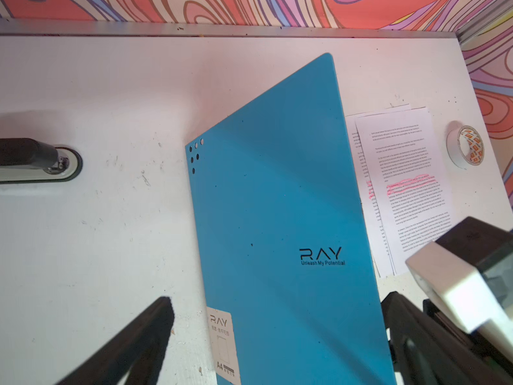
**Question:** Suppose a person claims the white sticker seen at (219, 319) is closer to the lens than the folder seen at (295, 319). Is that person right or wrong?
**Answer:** Wrong

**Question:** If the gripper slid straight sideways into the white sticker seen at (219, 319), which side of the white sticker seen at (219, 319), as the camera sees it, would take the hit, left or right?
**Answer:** Right

